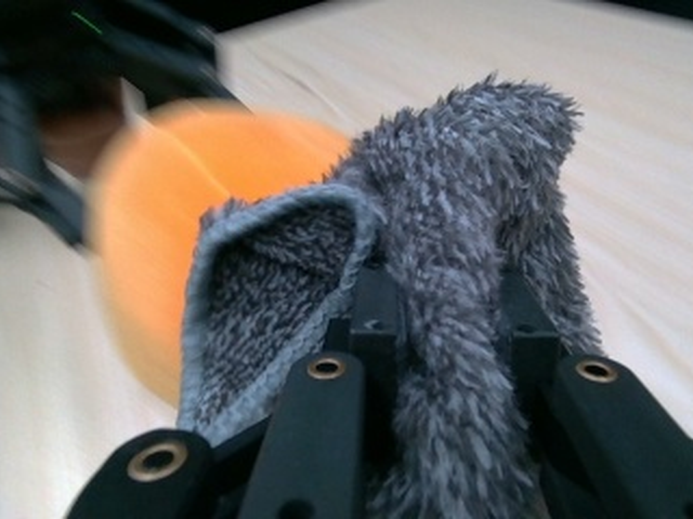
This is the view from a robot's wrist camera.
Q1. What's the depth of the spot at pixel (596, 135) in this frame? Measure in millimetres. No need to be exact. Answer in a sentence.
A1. The camera sees the spot at pixel (596, 135) at a depth of 306 millimeters.

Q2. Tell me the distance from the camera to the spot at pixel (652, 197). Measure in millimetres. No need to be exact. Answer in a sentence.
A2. In this image, the depth of the spot at pixel (652, 197) is roughly 253 millimeters.

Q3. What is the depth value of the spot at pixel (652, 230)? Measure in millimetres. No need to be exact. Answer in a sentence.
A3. The distance between the lens and the spot at pixel (652, 230) is 235 millimeters.

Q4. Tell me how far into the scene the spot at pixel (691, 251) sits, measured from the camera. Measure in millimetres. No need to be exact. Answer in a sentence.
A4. The estimated depth of the spot at pixel (691, 251) from the camera is 220 millimeters.

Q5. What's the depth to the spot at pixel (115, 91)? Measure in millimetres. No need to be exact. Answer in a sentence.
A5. From the viewpoint of this photo, the spot at pixel (115, 91) is 238 millimeters away.

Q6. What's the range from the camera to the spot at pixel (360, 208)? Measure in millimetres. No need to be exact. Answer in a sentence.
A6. From the lens, the spot at pixel (360, 208) is about 94 millimeters away.

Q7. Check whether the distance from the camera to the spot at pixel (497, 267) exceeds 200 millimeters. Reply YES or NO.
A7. NO

